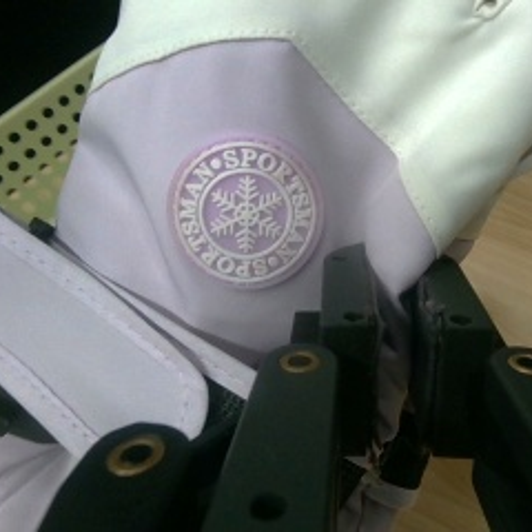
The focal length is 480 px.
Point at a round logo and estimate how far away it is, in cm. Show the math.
Pixel: (247, 198)
Endpoints: (229, 141), (264, 283)
Span in the image = sqrt((264 - 229)^2 + (283 - 141)^2) = 146 px
True span ≈ 2.8 cm
Depth = focal length * true span / span in the image = 480 * 2.8 / 146 = 9.2 cm
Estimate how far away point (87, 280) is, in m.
0.099
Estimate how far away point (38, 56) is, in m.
0.497
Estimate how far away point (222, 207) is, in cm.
9.3
